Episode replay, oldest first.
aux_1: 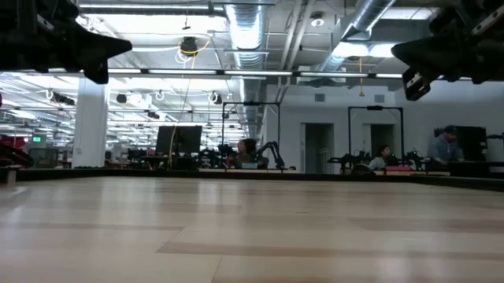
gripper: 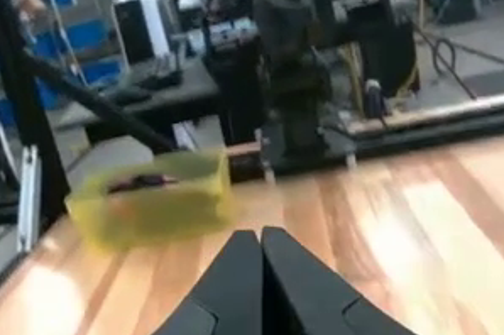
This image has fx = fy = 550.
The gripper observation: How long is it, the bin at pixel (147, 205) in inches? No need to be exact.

Approx. 7 in

